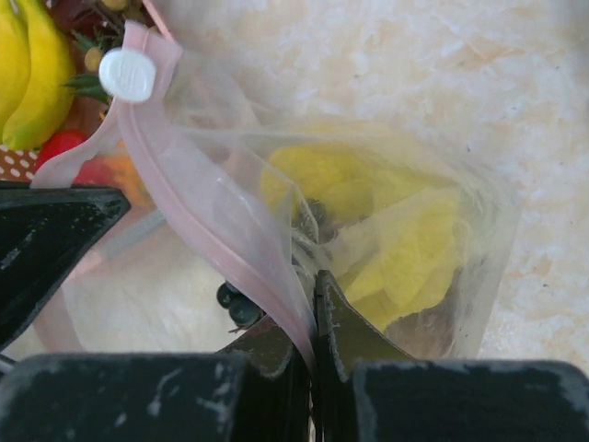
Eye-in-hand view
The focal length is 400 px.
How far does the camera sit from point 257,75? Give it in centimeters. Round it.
About 42 centimeters.
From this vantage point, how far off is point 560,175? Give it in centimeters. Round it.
About 34 centimeters.
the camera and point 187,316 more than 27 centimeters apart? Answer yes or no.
Yes.
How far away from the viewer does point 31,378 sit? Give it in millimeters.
About 34 millimeters.
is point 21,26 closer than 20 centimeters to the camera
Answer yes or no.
No.
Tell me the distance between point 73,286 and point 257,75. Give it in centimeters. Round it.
About 30 centimeters.
